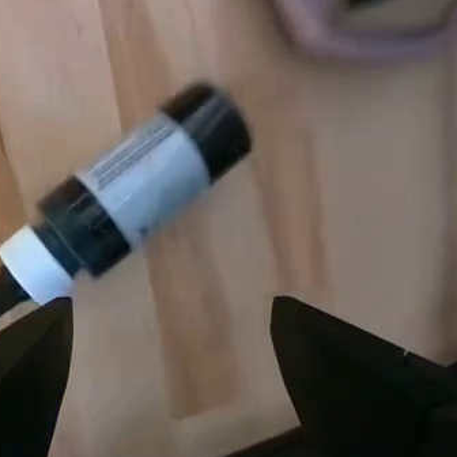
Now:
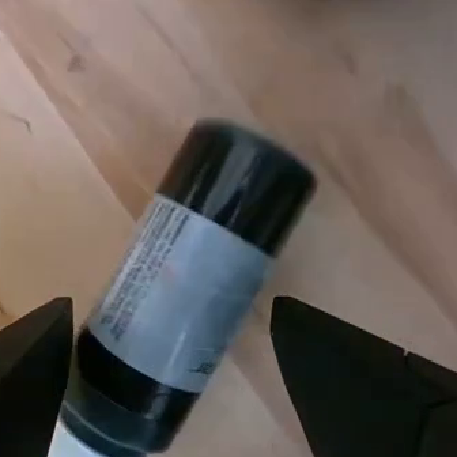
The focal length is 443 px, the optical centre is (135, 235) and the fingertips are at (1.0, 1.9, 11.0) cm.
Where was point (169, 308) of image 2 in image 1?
[141, 183]
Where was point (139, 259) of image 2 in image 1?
[133, 143]
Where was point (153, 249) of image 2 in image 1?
[144, 141]
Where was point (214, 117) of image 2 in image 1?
[208, 82]
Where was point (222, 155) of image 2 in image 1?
[208, 105]
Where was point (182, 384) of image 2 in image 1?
[129, 236]
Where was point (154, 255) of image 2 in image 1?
[144, 145]
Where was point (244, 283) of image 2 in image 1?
[190, 188]
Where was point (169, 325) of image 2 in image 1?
[136, 194]
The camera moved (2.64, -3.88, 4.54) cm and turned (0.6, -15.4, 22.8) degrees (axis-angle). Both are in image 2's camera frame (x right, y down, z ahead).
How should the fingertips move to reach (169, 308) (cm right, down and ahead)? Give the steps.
In image 1: (141, 183)
Lens distortion: small
With the camera's turn undone = (141, 183) rotated by (-0.6, 15.4, -22.8) degrees = (239, 164)
Parallax in y = 164 - 308 = -144 px
Pixels from centre = 164 - 235 = -71 px
Depth = (focal length × move down - pixels from centre × move ahead) / parallax = (443 × (-3.88) - (-71) × 4.54) / (-144) = (-1718.84 - (-322.34)) / (-144) = -1396.5 / (-144) = 9.7 cm
Right of the camera = (x - centre x) × depth / focal length = (169 - 135) × 9.7 / 443 = 0.7 cm
Down from the camera = (y - centre y) × depth / focal length = (308 - 235) × 9.7 / 443 = 1.6 cm
From the fingertips = (right, down, depth) - fingertips = (0.7, 1.6, 9.7) - (1.0, 1.9, 11.0) = (-0.3, -0.3, -1.3) cm
Would closing now pinch that exact spot? yes
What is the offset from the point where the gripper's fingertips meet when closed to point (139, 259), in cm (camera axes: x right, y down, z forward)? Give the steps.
In image 1: (133, 143)
Lens distortion: small
With the camera's turn undone = (133, 143) rotated by (-0.6, 15.4, -22.8) degrees = (215, 130)
Parallax in y = 130 - 259 = -129 px
Pixels from centre = 130 - 235 = -105 px
Depth = (focal length × move down - pixels from centre × move ahead) / parallax = (443 × (-3.88) - (-105) × 4.54) / (-129) = (-1718.84 - (-476.7)) / (-129) = -1242.14 / (-129) = 9.6 cm
Right of the camera = (x - centre x) × depth / focal length = (139 - 135) × 9.6 / 443 = 0.1 cm
Down from the camera = (y - centre y) × depth / focal length = (259 - 235) × 9.6 / 443 = 0.5 cm
From the fingertips = (right, down, depth) - fingertips = (0.1, 0.5, 9.6) - (1.0, 1.9, 11.0) = (-0.9, -1.4, -1.4) cm
Would closing now pinch that exact spot? maybe
